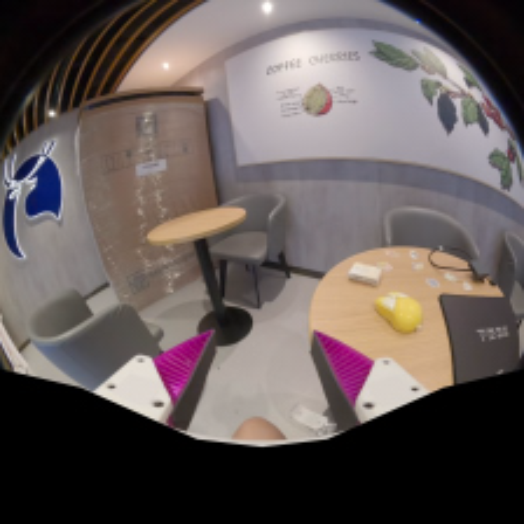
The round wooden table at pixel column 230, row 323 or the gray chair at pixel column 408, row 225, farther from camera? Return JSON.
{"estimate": "round wooden table"}

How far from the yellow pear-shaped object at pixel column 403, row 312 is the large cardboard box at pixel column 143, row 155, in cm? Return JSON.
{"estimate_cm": 179.8}

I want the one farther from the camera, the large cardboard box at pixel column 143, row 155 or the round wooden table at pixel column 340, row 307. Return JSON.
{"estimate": "large cardboard box"}

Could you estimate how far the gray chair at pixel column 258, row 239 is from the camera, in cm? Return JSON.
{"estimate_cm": 165.3}

